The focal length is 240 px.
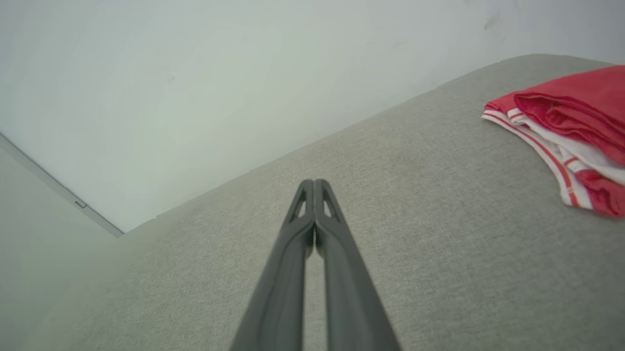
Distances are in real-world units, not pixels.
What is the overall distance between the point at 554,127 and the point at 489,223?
0.107m

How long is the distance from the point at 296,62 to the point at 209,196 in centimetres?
38.2

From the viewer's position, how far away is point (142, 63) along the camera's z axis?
2.016ft

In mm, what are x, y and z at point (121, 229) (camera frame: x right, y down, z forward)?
(-806, 244, 992)

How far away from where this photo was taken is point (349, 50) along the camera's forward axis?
56.4 centimetres

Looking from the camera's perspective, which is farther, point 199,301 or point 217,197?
point 217,197

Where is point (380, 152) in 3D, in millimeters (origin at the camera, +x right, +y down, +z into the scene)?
(96, -29, 331)

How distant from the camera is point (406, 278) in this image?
7.34 inches

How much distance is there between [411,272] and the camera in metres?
0.188

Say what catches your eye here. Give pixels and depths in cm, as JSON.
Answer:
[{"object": "garment", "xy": [567, 117], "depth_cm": 19.2}]

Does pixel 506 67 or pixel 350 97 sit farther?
pixel 350 97

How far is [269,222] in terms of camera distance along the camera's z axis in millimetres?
321

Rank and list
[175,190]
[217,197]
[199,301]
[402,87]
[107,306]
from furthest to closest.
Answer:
[175,190] → [402,87] → [217,197] → [107,306] → [199,301]

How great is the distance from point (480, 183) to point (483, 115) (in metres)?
0.111

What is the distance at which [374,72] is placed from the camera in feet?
1.925

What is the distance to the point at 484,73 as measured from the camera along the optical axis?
39.4cm

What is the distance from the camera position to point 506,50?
53.7 centimetres

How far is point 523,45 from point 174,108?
0.901 m
